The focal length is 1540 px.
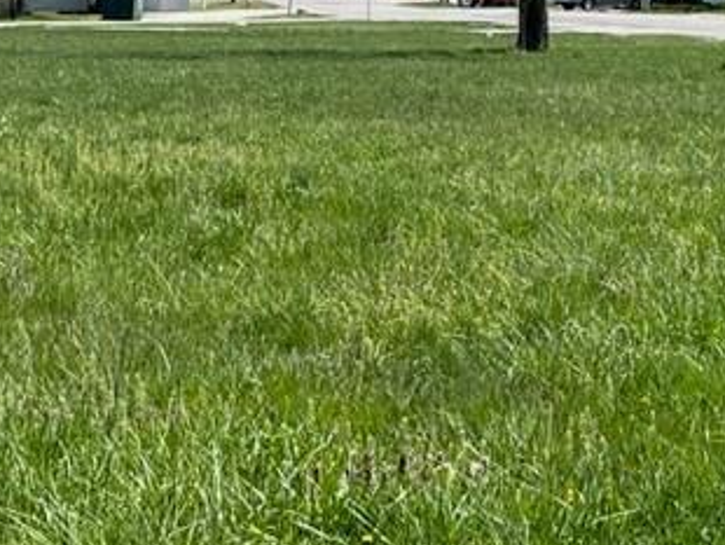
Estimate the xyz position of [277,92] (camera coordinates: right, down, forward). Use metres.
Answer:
(-1.02, -2.15, 18.39)

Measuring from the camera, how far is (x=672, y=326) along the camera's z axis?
5540 mm

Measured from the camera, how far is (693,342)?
533 cm

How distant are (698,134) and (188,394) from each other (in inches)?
348

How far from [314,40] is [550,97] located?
21.8 m

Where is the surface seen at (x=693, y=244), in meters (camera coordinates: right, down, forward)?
(1.55, -0.13, 7.22)

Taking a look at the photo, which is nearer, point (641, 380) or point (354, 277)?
point (641, 380)

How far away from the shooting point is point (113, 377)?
15.9 feet

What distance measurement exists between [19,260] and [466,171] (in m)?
3.83

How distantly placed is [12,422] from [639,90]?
15.5 meters

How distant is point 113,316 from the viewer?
19.0 feet

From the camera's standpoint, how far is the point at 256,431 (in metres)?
4.24

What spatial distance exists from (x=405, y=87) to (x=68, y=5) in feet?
203

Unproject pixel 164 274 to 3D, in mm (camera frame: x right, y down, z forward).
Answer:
(-840, 9, 6575)

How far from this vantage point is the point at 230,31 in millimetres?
47948

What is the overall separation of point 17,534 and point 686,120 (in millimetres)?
11589

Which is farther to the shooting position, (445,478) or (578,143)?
(578,143)

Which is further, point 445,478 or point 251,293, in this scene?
point 251,293

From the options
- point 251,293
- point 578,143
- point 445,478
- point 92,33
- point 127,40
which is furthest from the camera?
point 92,33

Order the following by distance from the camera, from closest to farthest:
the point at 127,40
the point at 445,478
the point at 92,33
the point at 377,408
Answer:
the point at 445,478 < the point at 377,408 < the point at 127,40 < the point at 92,33

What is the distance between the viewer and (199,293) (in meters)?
6.18

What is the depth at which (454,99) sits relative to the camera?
682 inches

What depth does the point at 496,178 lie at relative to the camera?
9.60 m
